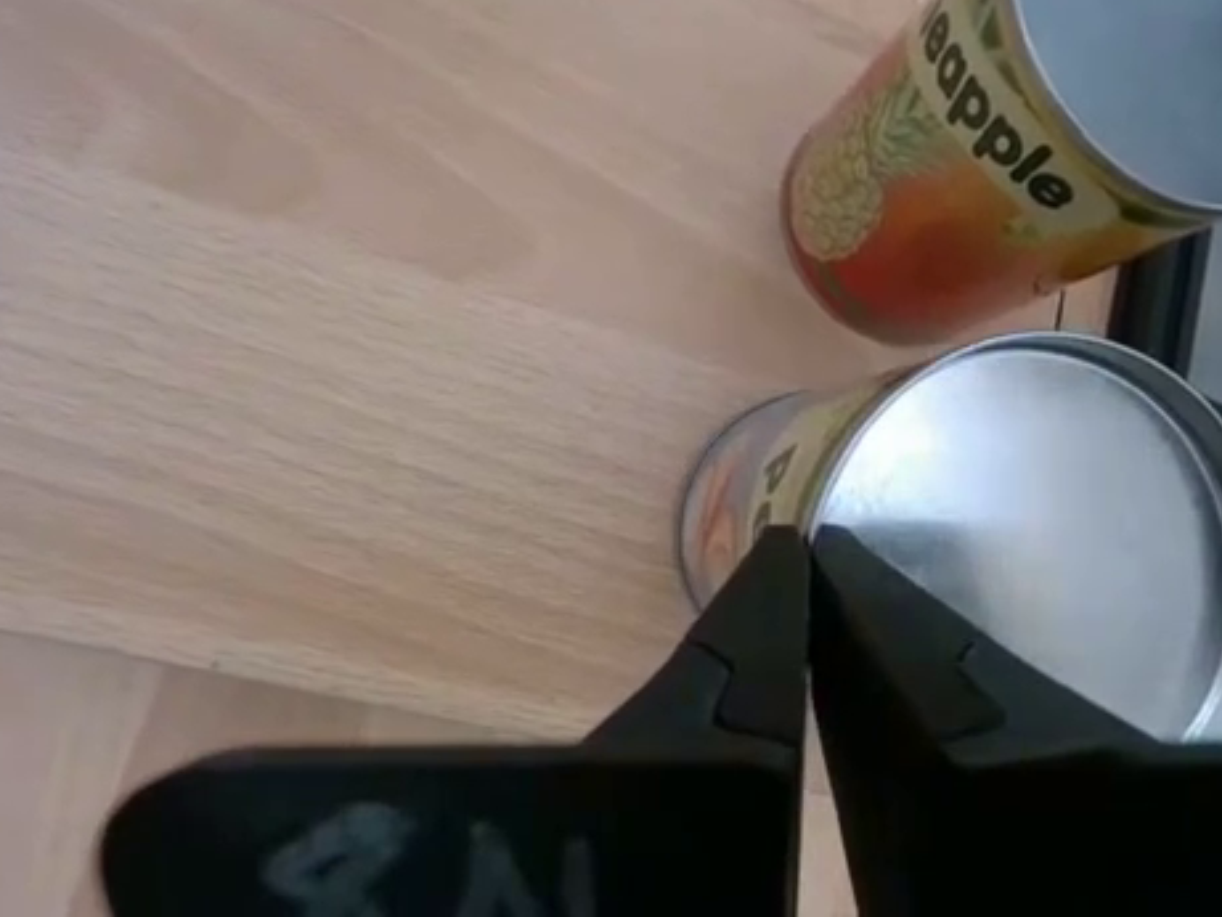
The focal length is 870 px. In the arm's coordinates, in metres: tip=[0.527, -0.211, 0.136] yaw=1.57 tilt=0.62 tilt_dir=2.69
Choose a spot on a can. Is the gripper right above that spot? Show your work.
Can: at (1098, 107)
Going straight down, the gripper lands at: (644, 593)
Error right in the picture ≈ 0.049 m
Error up in the picture ≈ 0.074 m
Picture right, in the arm's axes = (cos(yaw), sin(yaw)) = (cos(1.57), sin(1.57)) = (0.001, 1.000)
Picture up, in the arm's axes = (-sin(yaw), cos(yaw)) = (-1.000, 0.001)
Move = error right × picture right + error up × picture up = 0.049 × (0.001, 1.000) + 0.074 × (-1.000, 0.001) = (-0.074, 0.049) m
New position = tip + move = (0.527, -0.211) + (-0.074, 0.049) = (0.453, -0.162) m
Length of the move = √((-0.074)² + 0.049²) = 0.089 m
Lined up (within 0.02 m)? 0.089 ≥ 0.02, so no
